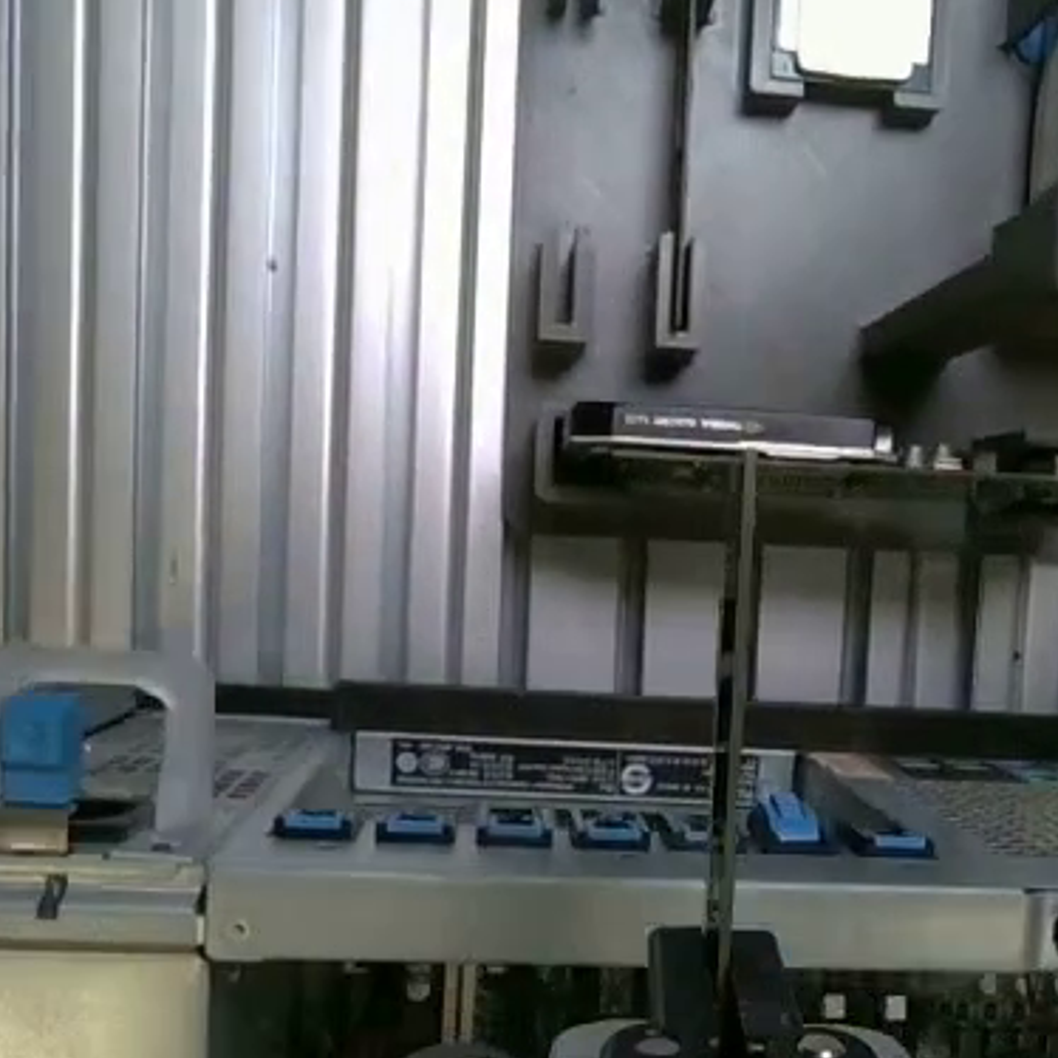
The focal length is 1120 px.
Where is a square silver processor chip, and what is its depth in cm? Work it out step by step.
Position in the image: (858, 7)
Edge pixels: (779, 16), (932, 16)
Size in pixels = 932 − 779 = 153 px
Physical size ≈ 5.0 cm
Distance = focal length × physical size ÷ size in pixels = 1120 × 5.0 ÷ 153 = 36.6 cm
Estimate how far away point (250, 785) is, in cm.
27.4
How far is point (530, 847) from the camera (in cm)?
23.2
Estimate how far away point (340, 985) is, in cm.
34.2
